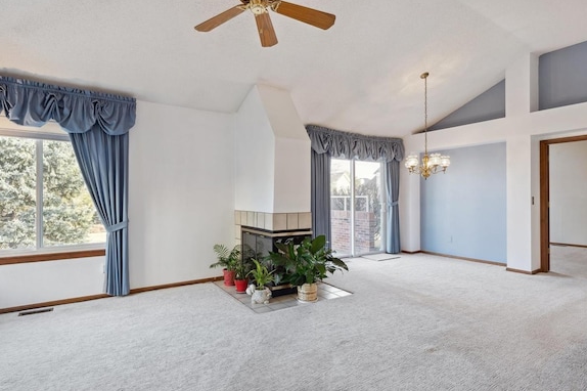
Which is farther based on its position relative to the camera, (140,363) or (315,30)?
(315,30)

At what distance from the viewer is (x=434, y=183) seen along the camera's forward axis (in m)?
7.06

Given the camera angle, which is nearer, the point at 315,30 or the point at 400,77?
the point at 315,30

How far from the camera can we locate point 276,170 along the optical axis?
4200mm

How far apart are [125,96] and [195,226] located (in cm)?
197

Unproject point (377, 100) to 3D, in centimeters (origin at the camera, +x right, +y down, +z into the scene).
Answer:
(144, -162, 569)

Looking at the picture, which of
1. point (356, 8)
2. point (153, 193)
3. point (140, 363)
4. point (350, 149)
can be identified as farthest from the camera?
point (350, 149)

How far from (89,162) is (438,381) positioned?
4.25 metres

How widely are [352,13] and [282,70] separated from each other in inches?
42.7

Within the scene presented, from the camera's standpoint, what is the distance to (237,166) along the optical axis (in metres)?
5.08

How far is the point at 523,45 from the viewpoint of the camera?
5227mm

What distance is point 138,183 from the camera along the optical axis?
14.4 ft

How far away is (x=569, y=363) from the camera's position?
100 inches

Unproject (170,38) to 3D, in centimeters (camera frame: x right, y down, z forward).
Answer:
(-133, -169, 352)

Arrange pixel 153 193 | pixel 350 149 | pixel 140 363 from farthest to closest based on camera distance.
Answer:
pixel 350 149 > pixel 153 193 > pixel 140 363

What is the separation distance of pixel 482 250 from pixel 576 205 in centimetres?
348

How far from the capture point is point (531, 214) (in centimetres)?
534

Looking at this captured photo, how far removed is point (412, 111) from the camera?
6367 mm

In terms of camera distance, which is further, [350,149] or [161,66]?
[350,149]

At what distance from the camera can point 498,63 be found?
217 inches

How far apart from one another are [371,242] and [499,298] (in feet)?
10.3

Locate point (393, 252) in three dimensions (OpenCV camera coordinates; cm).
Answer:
(213, 122, 710)

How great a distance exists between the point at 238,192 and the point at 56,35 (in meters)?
2.84
